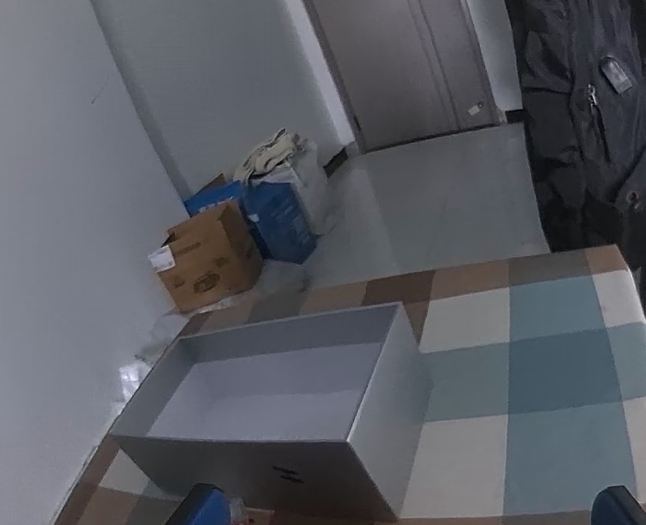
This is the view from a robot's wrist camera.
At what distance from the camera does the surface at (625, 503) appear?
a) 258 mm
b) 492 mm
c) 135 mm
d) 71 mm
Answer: d
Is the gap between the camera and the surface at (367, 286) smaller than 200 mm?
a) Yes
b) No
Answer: b
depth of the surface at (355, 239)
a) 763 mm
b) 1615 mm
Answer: b
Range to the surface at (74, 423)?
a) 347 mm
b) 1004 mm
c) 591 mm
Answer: b
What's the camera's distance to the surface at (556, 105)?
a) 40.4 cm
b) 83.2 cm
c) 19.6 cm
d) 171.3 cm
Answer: a
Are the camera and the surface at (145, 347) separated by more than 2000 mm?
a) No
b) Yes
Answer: a
